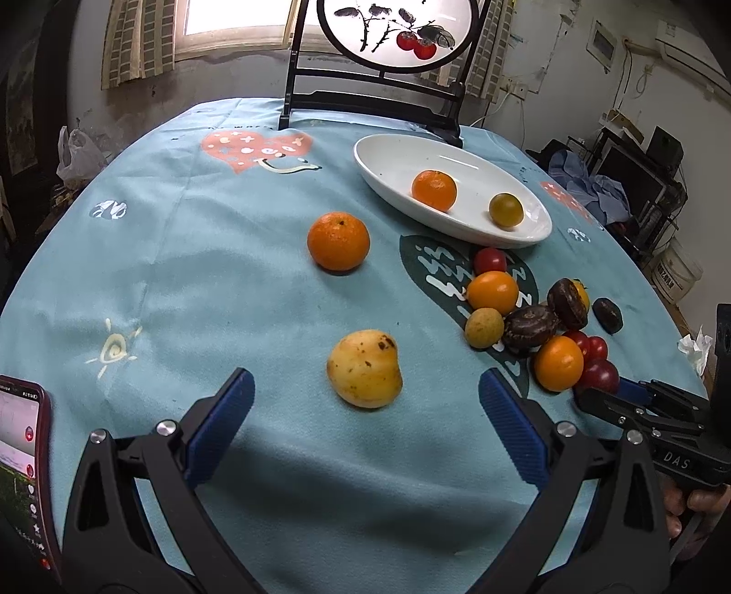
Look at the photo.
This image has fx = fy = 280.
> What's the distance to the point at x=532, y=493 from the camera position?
about 4.3 inches
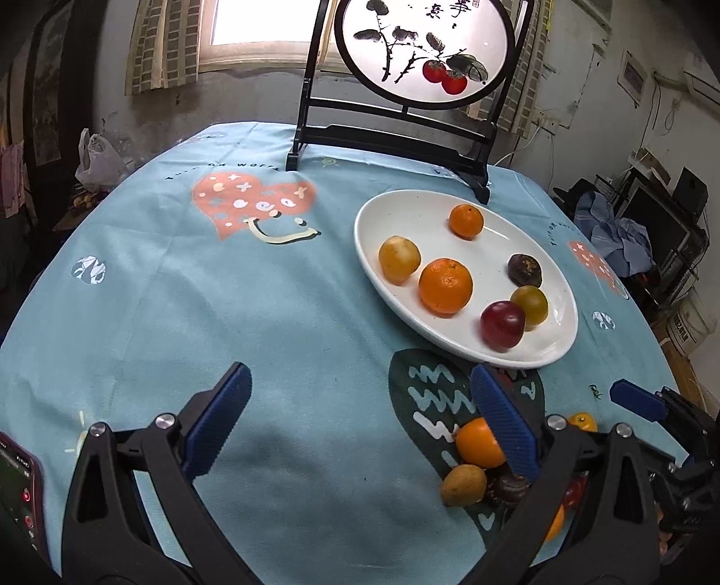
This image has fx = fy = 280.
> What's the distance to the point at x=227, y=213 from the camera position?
about 10.7 inches
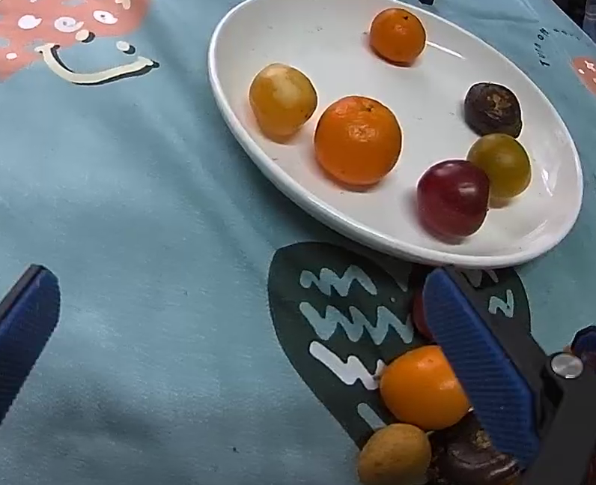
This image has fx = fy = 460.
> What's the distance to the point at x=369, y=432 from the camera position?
about 7.1 inches
